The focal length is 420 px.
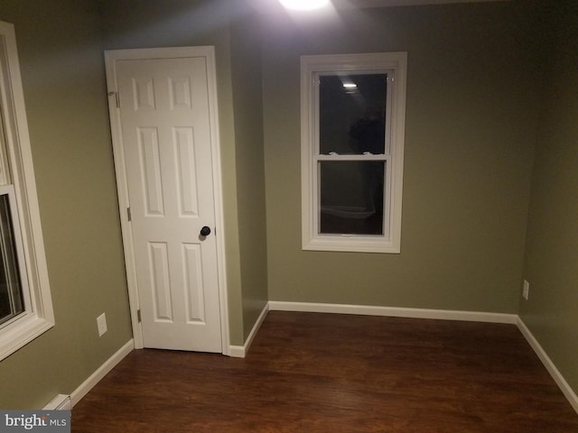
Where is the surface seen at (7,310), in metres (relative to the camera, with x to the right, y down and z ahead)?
(-1.43, 0.48, 2.12)

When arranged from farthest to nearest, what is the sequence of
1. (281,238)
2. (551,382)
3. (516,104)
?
(281,238) > (516,104) > (551,382)

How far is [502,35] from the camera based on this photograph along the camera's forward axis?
9.87 ft

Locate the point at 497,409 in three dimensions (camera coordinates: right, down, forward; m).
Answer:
(1.18, 1.09, 2.36)

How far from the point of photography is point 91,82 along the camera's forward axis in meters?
2.53

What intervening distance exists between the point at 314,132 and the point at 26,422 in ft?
8.74

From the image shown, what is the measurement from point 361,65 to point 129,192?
6.47 feet

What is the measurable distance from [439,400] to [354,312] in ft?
4.12

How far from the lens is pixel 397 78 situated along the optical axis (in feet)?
10.5

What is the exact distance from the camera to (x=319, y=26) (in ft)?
10.6

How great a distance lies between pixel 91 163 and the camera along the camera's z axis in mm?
2547

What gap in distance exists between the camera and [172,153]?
2713mm

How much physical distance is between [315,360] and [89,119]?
2.14 metres

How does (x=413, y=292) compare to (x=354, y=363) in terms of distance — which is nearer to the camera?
(x=354, y=363)

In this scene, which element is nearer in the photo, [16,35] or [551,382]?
[16,35]

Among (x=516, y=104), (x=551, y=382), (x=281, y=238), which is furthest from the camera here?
(x=281, y=238)

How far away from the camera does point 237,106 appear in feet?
8.92

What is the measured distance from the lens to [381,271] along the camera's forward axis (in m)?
3.54

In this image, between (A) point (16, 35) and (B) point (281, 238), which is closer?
(A) point (16, 35)

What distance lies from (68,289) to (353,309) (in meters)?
2.25

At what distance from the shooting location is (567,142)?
2.56 m

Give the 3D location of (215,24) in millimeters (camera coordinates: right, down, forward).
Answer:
(-445, -1160, 2520)

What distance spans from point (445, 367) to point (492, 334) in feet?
2.27
